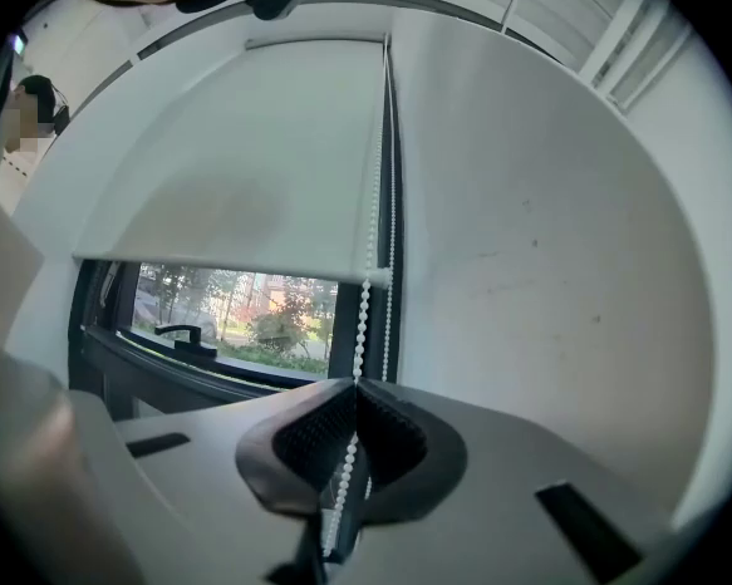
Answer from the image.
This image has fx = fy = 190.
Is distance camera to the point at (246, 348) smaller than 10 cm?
no
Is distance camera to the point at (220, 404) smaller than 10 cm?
no
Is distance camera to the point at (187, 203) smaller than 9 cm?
no
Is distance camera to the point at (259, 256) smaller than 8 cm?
no
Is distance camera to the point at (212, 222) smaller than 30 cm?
yes
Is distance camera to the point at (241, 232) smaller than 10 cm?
no
